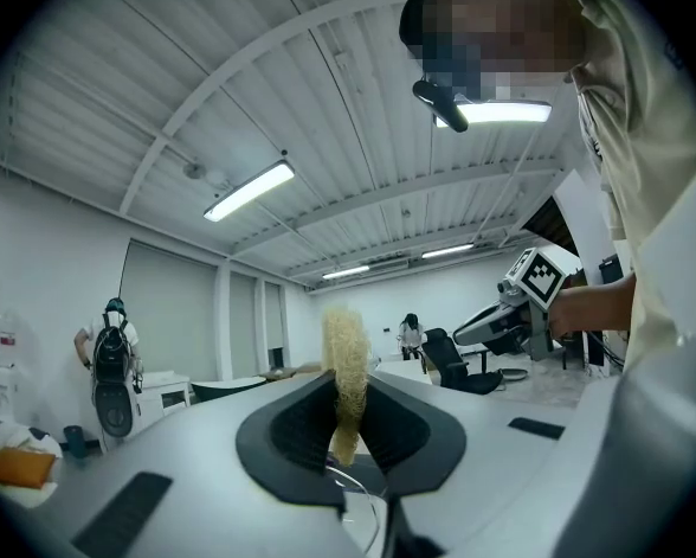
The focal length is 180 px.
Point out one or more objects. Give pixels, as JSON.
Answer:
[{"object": "scrubber", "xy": [347, 346]}]

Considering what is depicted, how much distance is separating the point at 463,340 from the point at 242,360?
3.778 metres

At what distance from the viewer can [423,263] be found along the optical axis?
446.6cm

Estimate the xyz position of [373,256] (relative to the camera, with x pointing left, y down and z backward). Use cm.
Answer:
(-55.2, -48.9, -382.8)

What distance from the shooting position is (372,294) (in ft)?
16.396

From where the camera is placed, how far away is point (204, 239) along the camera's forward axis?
239.3 cm

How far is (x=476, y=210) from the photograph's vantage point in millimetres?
2814

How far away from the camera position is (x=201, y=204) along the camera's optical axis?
5.945 ft

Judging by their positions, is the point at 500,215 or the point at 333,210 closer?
the point at 333,210

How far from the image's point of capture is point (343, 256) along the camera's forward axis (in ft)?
13.241

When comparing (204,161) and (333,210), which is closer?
(204,161)

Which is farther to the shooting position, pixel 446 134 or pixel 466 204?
pixel 466 204

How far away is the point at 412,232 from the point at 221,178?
330.3 centimetres

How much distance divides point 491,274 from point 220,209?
5.870 meters

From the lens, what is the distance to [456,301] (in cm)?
429.0

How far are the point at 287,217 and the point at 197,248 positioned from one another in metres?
1.699

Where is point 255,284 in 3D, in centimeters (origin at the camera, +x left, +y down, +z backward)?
(211.6, 13.4, -377.5)

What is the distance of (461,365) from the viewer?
1446mm
